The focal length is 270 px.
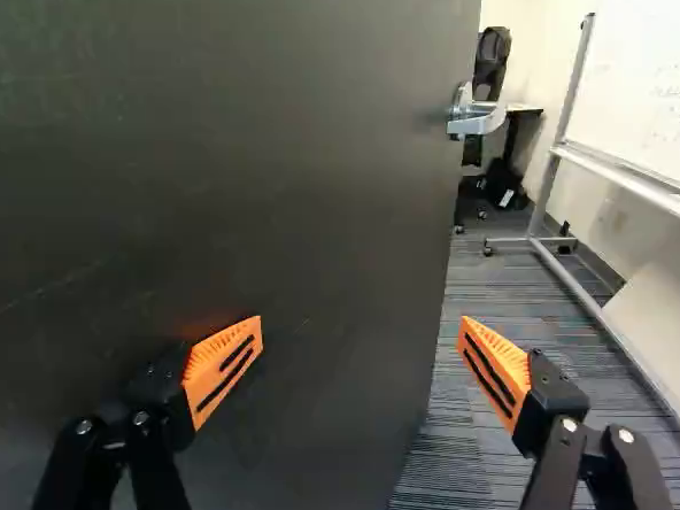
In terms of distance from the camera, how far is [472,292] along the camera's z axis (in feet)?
5.007

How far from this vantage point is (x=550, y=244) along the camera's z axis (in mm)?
1735

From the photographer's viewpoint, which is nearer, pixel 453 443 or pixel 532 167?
pixel 453 443

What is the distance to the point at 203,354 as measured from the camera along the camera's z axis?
0.140m

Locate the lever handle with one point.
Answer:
[474,116]

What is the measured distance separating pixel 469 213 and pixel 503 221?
0.285 metres

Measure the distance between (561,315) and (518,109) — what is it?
5.453 ft

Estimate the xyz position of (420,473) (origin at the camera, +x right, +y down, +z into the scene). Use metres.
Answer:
(0.263, 0.710, 0.847)

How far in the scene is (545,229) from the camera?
200.6 centimetres

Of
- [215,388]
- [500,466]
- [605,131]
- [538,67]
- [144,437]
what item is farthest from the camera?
[538,67]

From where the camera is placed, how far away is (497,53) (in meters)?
1.661

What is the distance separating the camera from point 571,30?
1.747 meters

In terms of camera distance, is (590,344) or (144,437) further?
(590,344)

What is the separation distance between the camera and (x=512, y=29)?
7.419ft

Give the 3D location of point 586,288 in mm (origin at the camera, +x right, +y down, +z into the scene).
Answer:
(1358, 186, 1442)

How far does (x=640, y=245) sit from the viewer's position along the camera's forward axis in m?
1.236

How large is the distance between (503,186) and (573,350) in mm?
1655

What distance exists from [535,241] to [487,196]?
1.078 m
